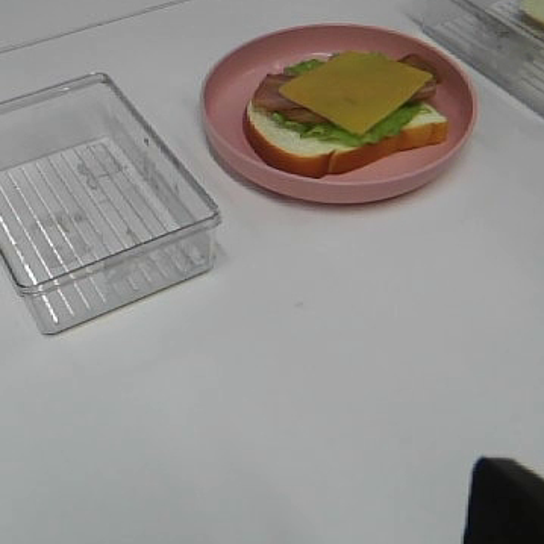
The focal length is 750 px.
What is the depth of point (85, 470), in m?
0.40
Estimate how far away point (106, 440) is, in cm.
41.5
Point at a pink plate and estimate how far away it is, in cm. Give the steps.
Pixel: (234, 79)
Edges: (203, 113), (476, 113)
Size in the image = 476 − 203 = 273 px
Physical size ≈ 20.5 cm
Distance from the camera = focal length × physical size ÷ size in the image = 750 × 20.5 ÷ 273 = 56.3 cm
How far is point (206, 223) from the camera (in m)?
0.46
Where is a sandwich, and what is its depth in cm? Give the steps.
Pixel: (334, 114)
Edges: (246, 133), (436, 91)
Size in the image = √((436 − 246)² + (133 − 91)²) = 195 px
Physical size ≈ 14.9 cm
Distance from the camera = focal length × physical size ÷ size in the image = 750 × 14.9 ÷ 195 = 57.3 cm
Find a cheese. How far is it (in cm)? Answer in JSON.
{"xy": [355, 88], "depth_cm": 56.7}
